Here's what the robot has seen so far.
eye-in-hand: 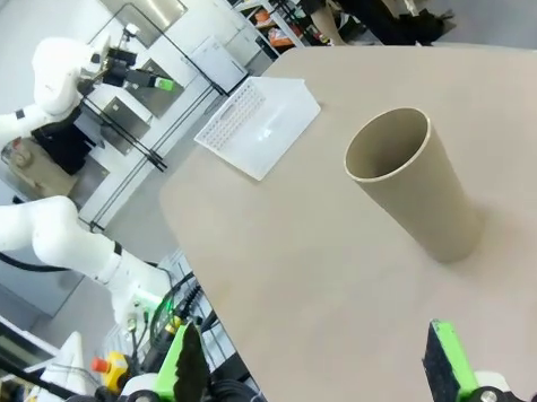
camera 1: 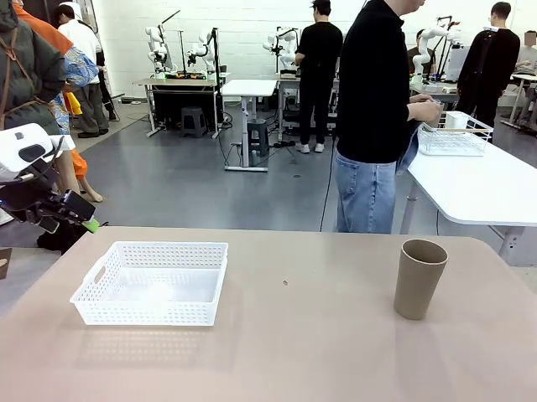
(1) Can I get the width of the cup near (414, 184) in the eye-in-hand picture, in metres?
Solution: 0.071 m
